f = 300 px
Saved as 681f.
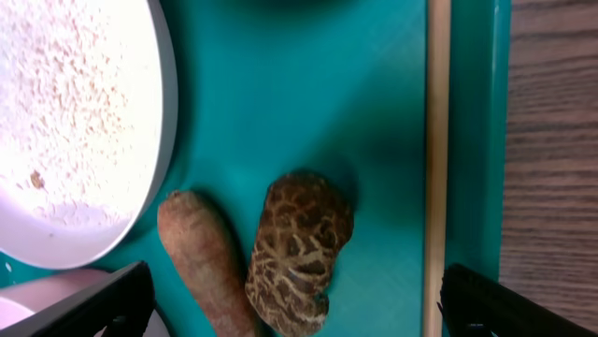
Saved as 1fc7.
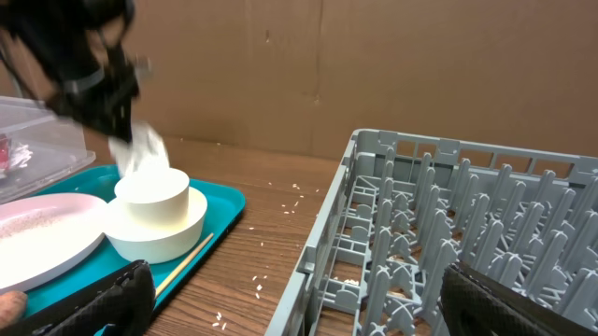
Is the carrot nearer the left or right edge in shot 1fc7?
left

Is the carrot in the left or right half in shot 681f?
left

